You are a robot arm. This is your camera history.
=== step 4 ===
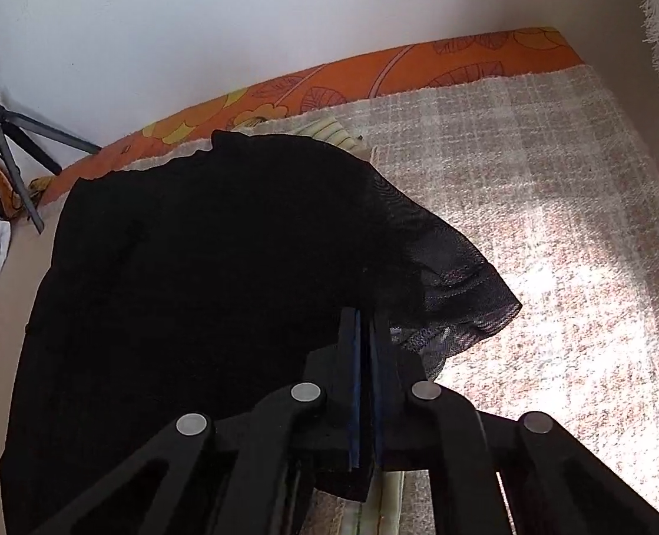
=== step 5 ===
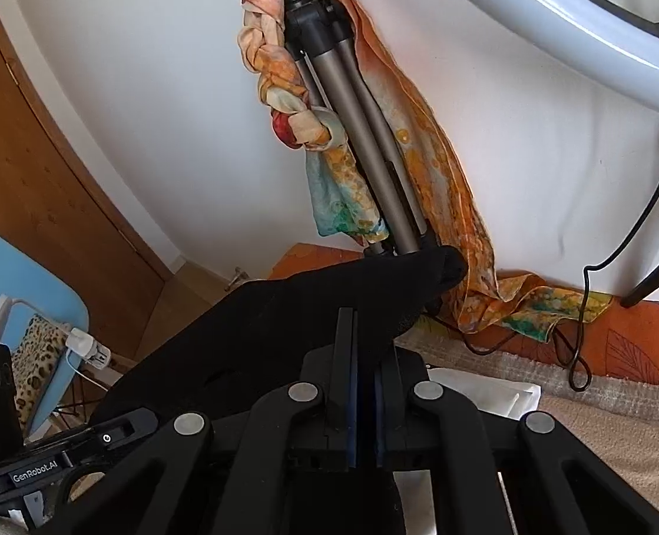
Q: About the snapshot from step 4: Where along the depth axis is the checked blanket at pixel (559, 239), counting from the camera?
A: approximately 0.141 m
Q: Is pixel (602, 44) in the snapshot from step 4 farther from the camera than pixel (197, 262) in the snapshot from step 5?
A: no
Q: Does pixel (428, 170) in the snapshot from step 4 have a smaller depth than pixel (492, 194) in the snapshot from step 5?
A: yes
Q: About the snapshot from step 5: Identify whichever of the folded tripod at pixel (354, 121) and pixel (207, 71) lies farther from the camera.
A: pixel (207, 71)
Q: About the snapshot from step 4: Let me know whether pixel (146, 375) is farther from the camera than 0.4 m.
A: no
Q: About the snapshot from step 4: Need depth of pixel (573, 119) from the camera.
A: approximately 0.165 m
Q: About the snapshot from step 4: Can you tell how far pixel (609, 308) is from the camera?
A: approximately 0.119 m
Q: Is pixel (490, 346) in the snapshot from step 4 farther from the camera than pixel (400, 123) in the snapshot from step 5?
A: no
